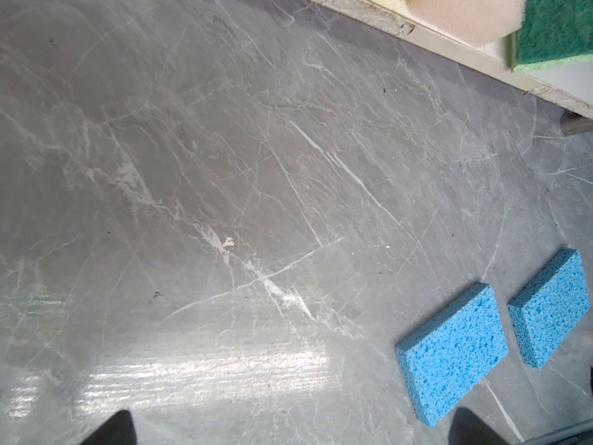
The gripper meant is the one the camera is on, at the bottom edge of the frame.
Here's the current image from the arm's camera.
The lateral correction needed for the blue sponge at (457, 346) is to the right.
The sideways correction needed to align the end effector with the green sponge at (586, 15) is 7.5 inches to the right.
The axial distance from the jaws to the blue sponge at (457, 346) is 6.3 inches.
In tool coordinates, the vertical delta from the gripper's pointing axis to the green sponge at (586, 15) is 4.6 inches up.
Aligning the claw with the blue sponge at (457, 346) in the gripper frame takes 5.8 inches to the right and 4.8 inches down.
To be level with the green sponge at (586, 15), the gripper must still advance 7.5 inches.
